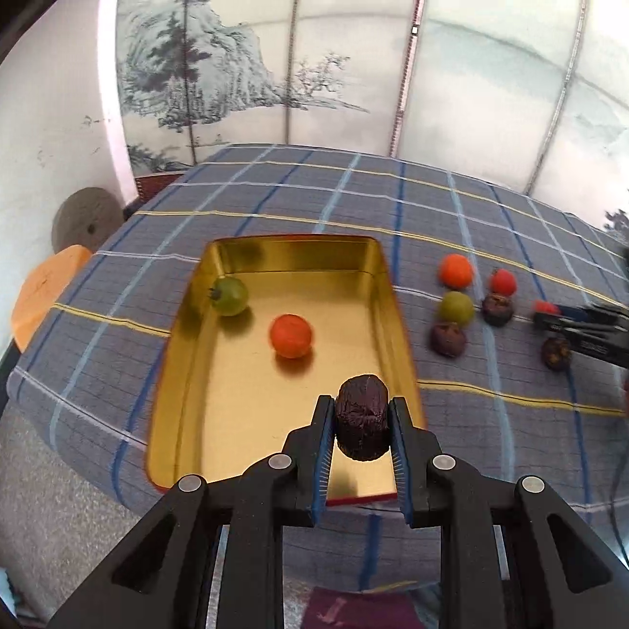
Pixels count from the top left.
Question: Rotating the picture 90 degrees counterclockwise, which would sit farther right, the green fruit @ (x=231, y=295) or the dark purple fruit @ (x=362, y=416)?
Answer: the dark purple fruit

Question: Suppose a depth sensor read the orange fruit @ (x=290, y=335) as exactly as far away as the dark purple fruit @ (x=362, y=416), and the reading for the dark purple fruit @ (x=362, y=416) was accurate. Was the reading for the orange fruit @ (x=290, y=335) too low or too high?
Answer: too low

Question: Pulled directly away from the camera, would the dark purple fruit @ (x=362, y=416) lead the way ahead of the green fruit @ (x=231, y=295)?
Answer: no

